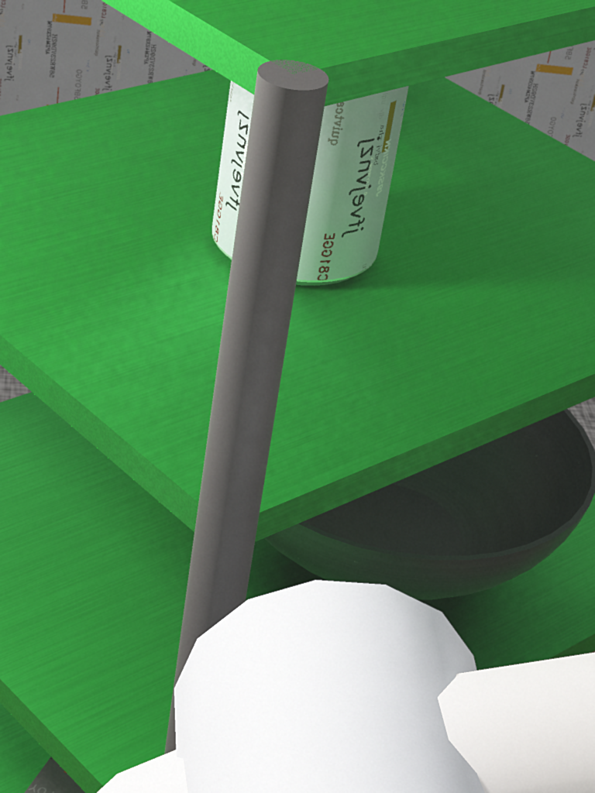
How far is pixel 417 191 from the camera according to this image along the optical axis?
0.88 metres

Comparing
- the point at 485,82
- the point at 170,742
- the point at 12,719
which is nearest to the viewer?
the point at 170,742

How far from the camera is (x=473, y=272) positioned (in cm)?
81.7

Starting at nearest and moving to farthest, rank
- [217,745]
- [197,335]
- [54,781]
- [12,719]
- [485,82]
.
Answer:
[217,745], [197,335], [54,781], [12,719], [485,82]

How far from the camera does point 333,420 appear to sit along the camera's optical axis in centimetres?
70.3

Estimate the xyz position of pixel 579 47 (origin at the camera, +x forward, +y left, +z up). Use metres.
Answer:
(2.926, -0.450, 0.558)

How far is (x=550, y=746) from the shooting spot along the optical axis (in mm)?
541

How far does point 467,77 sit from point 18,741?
2.10 metres

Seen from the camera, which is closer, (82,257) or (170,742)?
(170,742)

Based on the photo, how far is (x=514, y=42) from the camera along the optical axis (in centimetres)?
61.0

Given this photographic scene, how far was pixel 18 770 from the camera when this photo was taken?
39.13 inches

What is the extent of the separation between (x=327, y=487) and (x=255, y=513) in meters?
0.05

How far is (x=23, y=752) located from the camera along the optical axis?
1.01 meters

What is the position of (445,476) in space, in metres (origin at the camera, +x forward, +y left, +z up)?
(0.967, -0.078, -0.042)

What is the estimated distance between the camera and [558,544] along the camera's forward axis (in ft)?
2.82

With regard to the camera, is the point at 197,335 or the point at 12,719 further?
the point at 12,719

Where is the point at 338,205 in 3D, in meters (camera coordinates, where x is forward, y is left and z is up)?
(0.763, -0.017, 0.080)

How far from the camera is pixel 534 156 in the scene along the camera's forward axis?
0.93 meters

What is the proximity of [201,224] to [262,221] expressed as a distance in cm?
26.1

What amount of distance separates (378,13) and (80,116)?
326 mm

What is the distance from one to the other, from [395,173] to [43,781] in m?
0.37

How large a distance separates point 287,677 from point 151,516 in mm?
372
